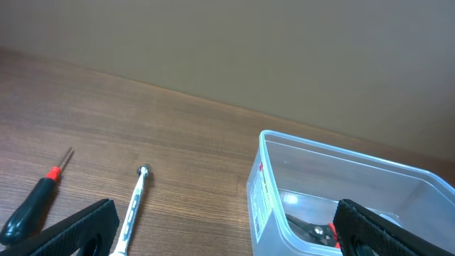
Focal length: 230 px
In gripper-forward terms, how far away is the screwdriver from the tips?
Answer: 8.3 cm.
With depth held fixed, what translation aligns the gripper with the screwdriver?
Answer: Left by 19.3 cm; down by 10.3 cm.
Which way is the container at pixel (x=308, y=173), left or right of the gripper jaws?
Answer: Right.
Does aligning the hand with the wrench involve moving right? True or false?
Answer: False.
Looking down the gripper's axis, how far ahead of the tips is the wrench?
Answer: 18.5 cm.
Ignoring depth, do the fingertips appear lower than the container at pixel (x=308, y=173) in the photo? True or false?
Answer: True.
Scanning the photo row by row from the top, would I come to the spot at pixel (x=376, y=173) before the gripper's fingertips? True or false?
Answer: True.
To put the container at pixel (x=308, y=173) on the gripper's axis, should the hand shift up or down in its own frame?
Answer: Down.
